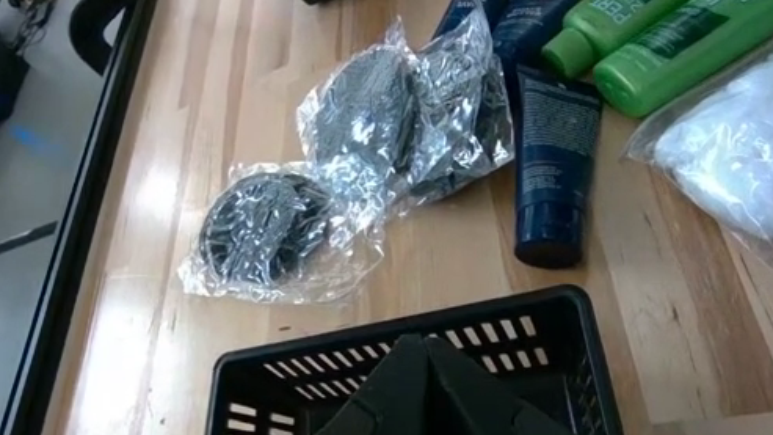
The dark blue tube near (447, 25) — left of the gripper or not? nope
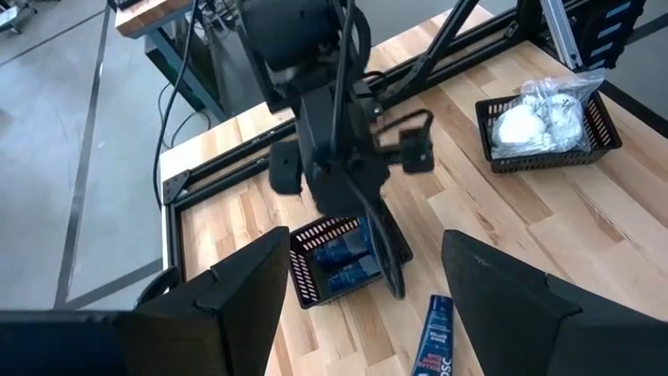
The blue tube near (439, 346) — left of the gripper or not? nope
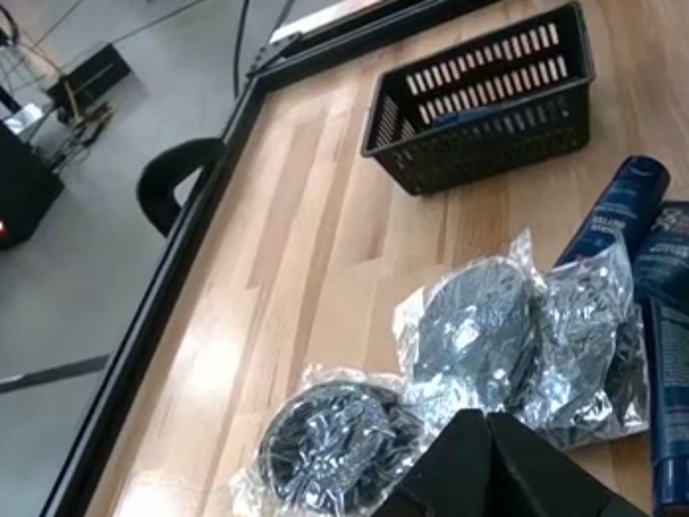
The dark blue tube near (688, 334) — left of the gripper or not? nope
